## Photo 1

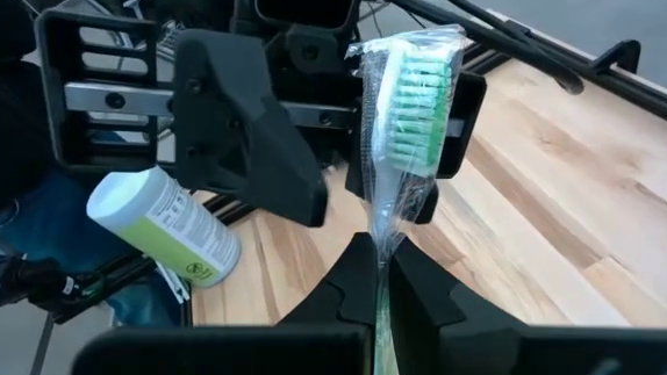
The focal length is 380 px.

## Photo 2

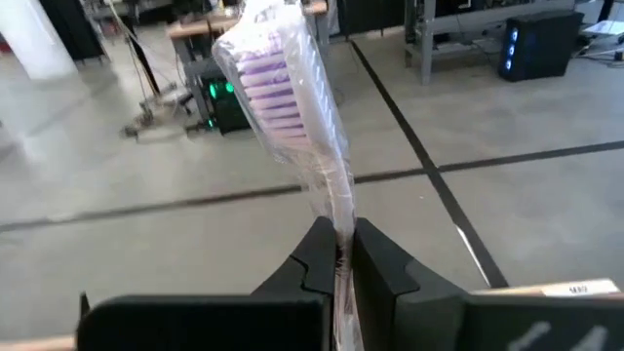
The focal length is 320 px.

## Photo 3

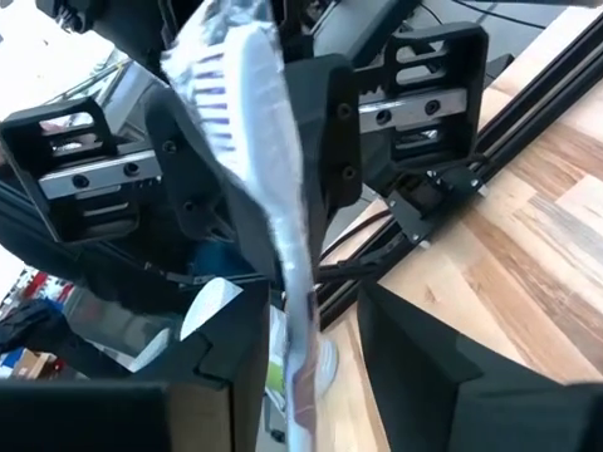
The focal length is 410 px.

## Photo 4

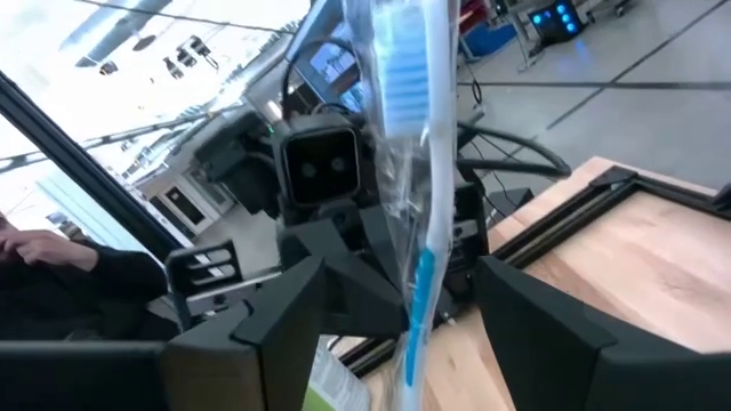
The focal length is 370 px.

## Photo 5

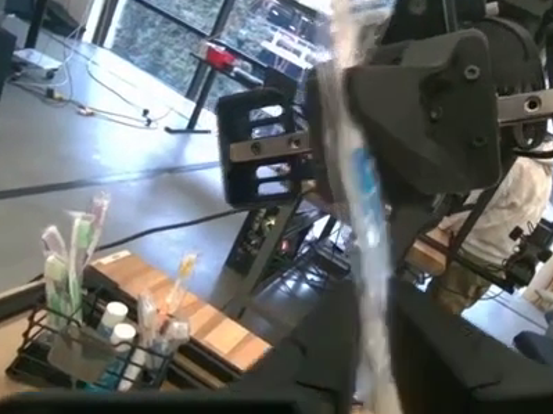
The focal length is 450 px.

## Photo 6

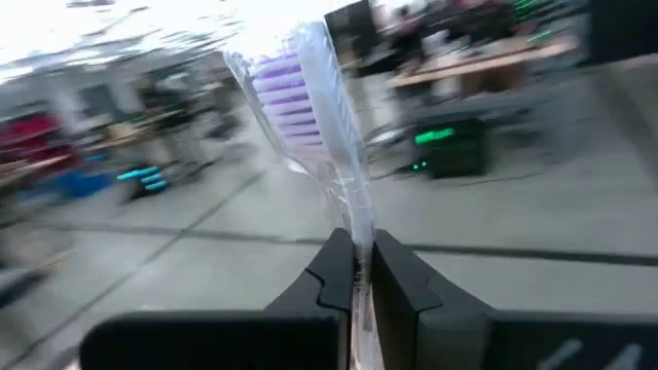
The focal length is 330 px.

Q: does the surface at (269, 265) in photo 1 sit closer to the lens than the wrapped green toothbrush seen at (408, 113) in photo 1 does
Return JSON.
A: {"value": false}
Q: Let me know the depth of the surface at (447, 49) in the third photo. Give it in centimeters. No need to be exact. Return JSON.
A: {"value_cm": 17}
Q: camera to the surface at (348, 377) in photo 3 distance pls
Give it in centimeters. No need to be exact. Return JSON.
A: {"value_cm": 58}
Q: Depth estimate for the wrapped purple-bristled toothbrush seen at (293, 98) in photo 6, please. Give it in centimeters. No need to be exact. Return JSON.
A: {"value_cm": 8}
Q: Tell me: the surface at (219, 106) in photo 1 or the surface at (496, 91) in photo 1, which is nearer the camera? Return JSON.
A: {"value": "surface at (219, 106) in photo 1"}
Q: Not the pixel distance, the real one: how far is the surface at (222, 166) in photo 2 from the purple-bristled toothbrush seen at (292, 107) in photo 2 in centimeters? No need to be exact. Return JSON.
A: {"value_cm": 227}
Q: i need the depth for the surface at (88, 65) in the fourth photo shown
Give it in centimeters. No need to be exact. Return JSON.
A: {"value_cm": 320}
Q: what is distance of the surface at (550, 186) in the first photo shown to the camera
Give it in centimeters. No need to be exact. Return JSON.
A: {"value_cm": 49}
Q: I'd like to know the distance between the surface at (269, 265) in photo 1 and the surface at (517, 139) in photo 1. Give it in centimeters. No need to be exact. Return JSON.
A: {"value_cm": 43}
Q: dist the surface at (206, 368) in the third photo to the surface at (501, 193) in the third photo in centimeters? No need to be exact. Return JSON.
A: {"value_cm": 56}
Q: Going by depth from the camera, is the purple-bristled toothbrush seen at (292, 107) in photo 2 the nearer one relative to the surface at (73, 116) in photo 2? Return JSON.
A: {"value": true}
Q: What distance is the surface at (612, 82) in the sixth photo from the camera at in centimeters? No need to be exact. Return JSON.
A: {"value_cm": 353}
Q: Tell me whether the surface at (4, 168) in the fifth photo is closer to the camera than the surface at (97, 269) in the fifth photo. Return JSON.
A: {"value": false}
